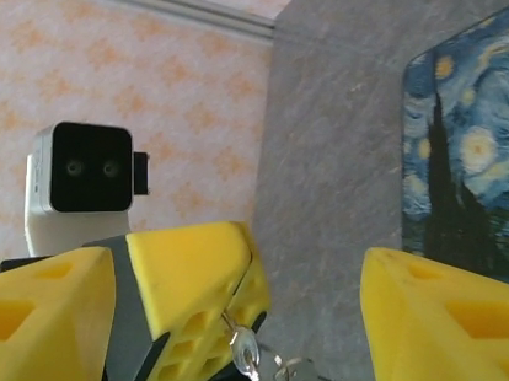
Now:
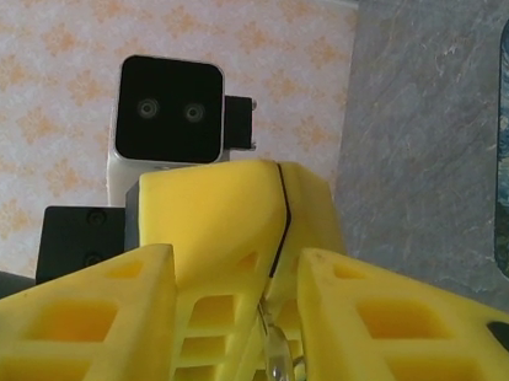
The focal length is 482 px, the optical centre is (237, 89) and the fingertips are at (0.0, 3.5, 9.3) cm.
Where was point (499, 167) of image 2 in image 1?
[404, 184]
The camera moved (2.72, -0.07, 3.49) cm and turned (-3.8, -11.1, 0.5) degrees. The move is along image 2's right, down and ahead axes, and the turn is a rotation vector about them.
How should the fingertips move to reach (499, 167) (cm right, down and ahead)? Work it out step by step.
In image 1: (404, 184)
Lens distortion: small, but there's too little parallax to triangulate reliably
Depth ≈ 22.6 cm
Right of the camera = (x - centre x) × depth / focal length = (499 - 237) × 22.6 / 482 = 12.3 cm
Down from the camera = (y - centre y) × depth / focal length = (167 - 89) × 22.6 / 482 = 3.7 cm
From the fingertips = (right, down, depth) - fingertips = (12.3, 3.7, 22.6) - (0.0, 3.5, 9.3) = (12.3, 0.2, 13.3) cm
Between the fingers? no
